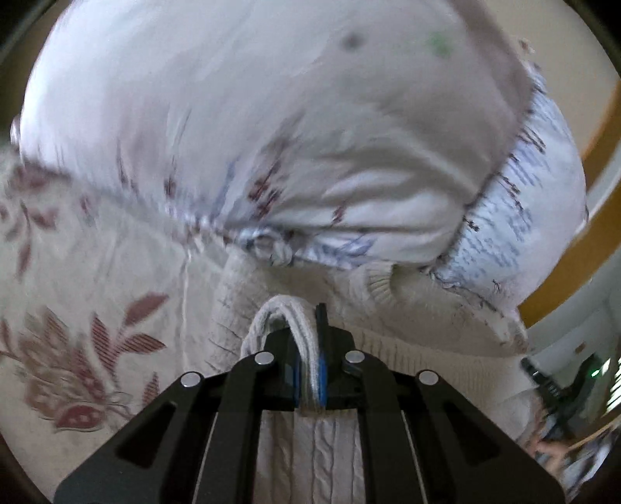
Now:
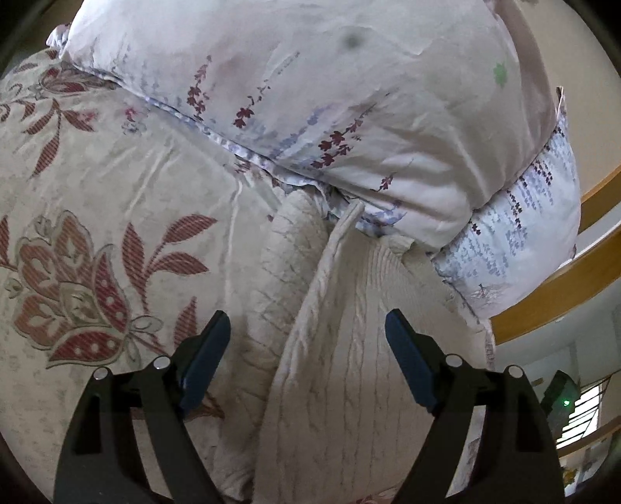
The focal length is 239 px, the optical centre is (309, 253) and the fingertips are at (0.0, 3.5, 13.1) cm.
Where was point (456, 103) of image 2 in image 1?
[389, 100]
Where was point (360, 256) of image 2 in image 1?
[330, 297]
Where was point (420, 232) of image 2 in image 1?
[399, 253]
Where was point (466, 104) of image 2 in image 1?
[404, 96]
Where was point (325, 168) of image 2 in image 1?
[266, 217]
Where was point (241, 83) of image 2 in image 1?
[154, 157]
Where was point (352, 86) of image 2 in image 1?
[254, 126]
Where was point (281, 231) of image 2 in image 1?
[221, 298]
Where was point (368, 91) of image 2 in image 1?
[273, 125]
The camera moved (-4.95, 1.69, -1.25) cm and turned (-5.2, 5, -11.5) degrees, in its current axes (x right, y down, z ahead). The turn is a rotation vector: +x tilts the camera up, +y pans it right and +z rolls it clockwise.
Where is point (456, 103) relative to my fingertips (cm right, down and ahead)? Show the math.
Same point in image 1: (389, 100)
Lens distortion: too large to triangulate
Depth ≈ 12.0 cm
Right of the camera ≈ 10.5 cm
Down from the camera ≈ -10.6 cm
Offset = (right, down, depth) − fingertips = (10.5, -10.6, 12.0) − (0.0, 3.5, 13.1) = (10.5, -14.1, -1.1) cm
Would closing now pinch that exact spot? no
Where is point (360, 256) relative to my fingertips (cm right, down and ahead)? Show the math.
Same point in image 1: (330, 297)
Lens distortion: small
Without the rotation = (330, 297) rotated by (5.2, -5, 11.5) degrees = (302, 276)
Disparity in x = 302 − 360 = -58 px
Pixels from centre = 302 − 309 = -7 px
Depth = (focal length × move right − pixels from centre × move ahead) ÷ disparity = (239 × (-4.95) − (-7) × (-1.25)) ÷ (-58) = (-1183.05 − 8.75) ÷ (-58) = -1191.8 ÷ (-58) = 20.5 cm
Right of the camera = (x − centre x) × depth ÷ focal length = (360 − 309) × 20.5 ÷ 239 = 4.4 cm
Down from the camera = (y − centre y) × depth ÷ focal length = (256 − 253) × 20.5 ÷ 239 = 0.3 cm
Offset = (right, down, depth) − fingertips = (4.4, 0.3, 20.5) − (0.0, 3.5, 13.1) = (4.4, -3.2, 7.4) cm
Would closing now pinch that exact spot? no
